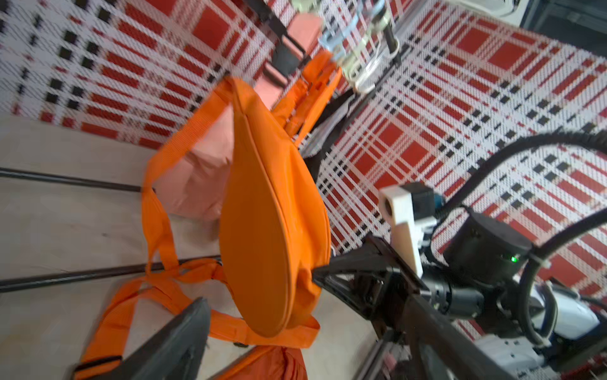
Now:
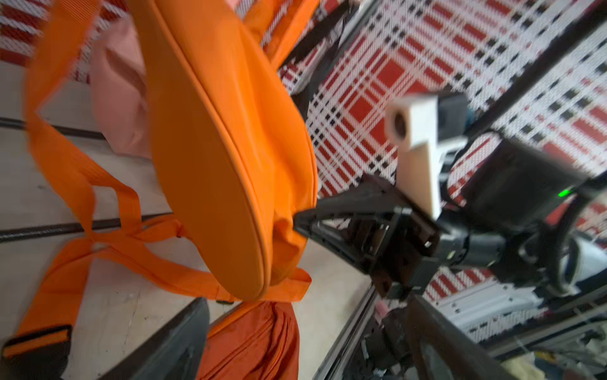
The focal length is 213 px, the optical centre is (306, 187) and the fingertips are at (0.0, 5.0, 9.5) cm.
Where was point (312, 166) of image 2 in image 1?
[327, 234]
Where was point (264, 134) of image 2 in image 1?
[297, 211]
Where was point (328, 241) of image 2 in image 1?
[338, 291]
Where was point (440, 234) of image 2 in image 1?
[421, 291]
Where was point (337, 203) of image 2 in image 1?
[344, 261]
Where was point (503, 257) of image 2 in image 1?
[484, 310]
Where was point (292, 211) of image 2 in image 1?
[311, 266]
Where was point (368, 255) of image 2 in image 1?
[369, 304]
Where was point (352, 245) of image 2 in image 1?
[356, 294]
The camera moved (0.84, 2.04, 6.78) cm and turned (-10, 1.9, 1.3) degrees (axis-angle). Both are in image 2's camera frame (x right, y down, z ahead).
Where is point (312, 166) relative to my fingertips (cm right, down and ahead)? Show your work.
Match in image 1: (327, 234)
Lens distortion: small, but non-square pixels can throw off triangulation
Depth by eye ~ 15.6 cm
Right of the camera ~ 0.5 cm
Down from the camera ~ -1.4 cm
Offset = (right, down, depth) - fingertips = (0.5, -1.4, 15.6) - (0.0, 5.0, 9.5) = (0.5, -6.4, 6.1) cm
Between the fingers? no
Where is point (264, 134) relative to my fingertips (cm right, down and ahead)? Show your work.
Match in image 1: (297, 211)
Lens distortion: small, but non-square pixels can throw off triangulation
Depth by eye ~ 13.2 cm
Right of the camera ~ -2.6 cm
Down from the camera ~ -3.1 cm
Offset = (right, down, depth) - fingertips = (-2.6, -3.1, 13.2) - (0.0, 5.0, 9.5) = (-2.6, -8.1, 3.7) cm
Between the fingers? no
